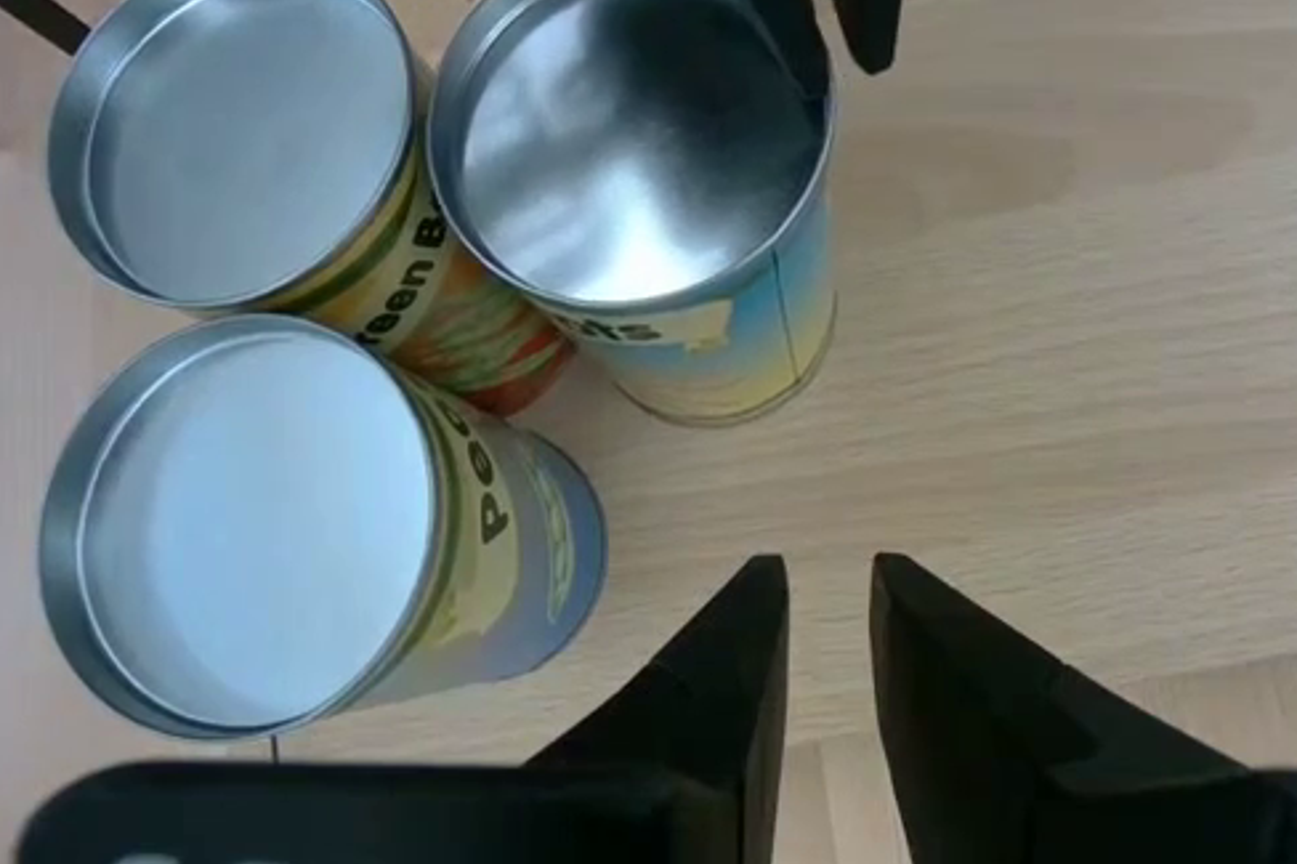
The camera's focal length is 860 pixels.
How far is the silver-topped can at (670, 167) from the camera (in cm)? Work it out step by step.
Physical size ~ 5.6 cm
Endpoints: (526, 292), (784, 70)
Apparent size = sqrt((784 - 526)**2 + (292 - 70)**2) = 340 px
Depth = focal length * physical size / apparent size = 860 * 5.6 / 340 = 14.2 cm
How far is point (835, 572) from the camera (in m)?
0.219
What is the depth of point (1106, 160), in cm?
23.2
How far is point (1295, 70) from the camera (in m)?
0.231
